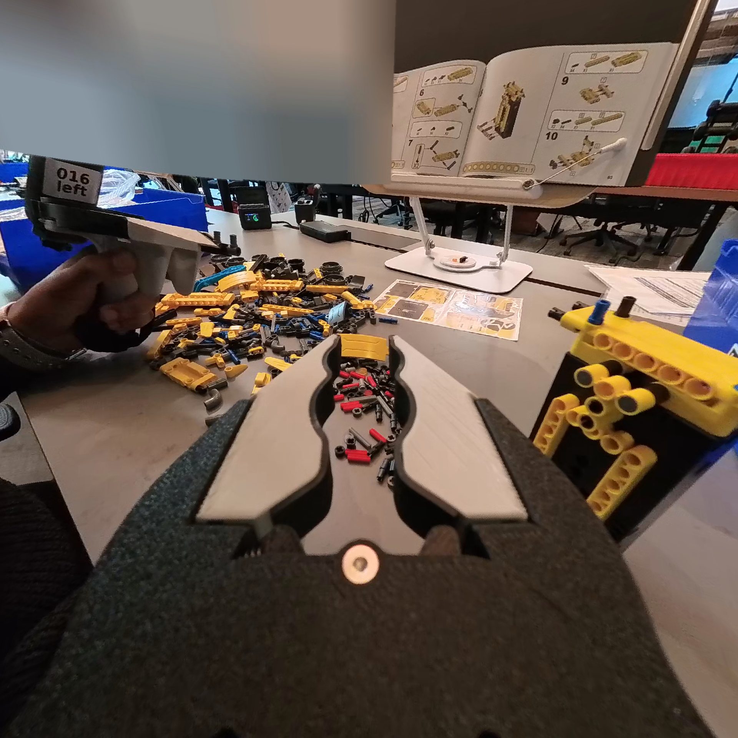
| distance camera to pixel (x=319, y=271) | 51.3 cm |
| distance camera to pixel (x=569, y=166) | 34.4 cm |
| distance camera to pixel (x=312, y=461) | 7.5 cm |
